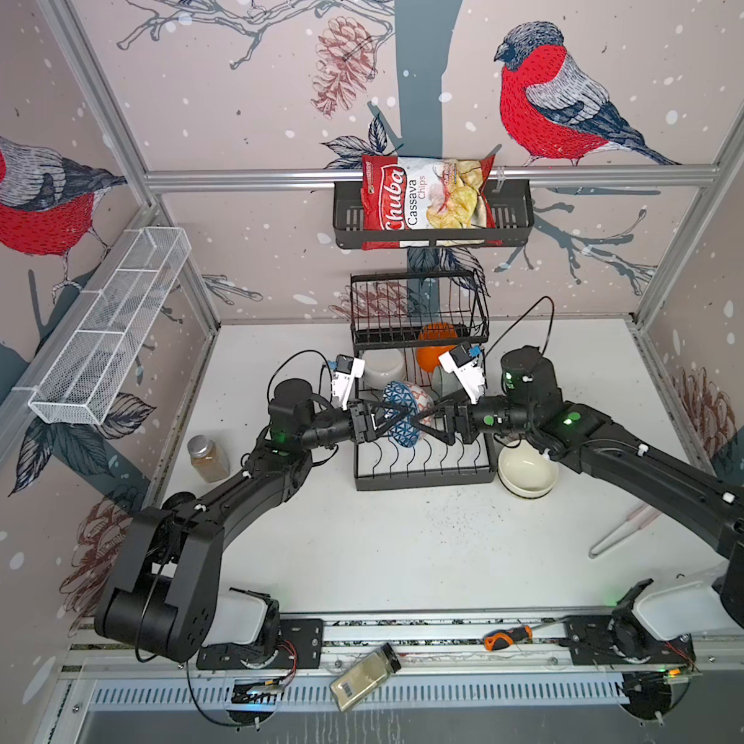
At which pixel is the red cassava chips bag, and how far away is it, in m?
(426, 202), 0.887 m
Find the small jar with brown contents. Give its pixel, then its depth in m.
(201, 449), 0.860 m
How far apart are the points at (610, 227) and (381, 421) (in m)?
0.727
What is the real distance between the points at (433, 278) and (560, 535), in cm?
66.4
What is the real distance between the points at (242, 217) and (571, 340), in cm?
88.3
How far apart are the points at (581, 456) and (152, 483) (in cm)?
89.7
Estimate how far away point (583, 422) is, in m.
0.593
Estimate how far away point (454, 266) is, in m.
1.163
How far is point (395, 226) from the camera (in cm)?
89.5
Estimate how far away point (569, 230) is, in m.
1.082
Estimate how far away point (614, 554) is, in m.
0.846
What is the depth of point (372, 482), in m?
0.909
